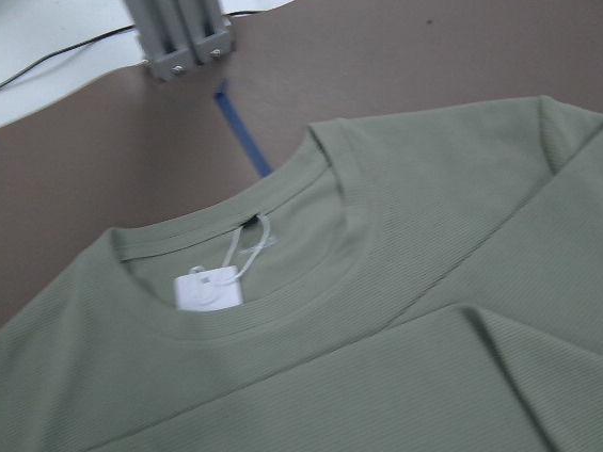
Query: Looking at this photo, what's the depth of the spot at pixel (311,156) (cm)? A rough figure will do.
Result: 37 cm
Query: i need the depth for the spot at pixel (47,199)
Answer in cm. A rough figure will do.
Result: 36 cm
Query: How much distance separates the camera from the spot at pixel (278,148) (cm)? A rough figure will do.
Result: 37 cm
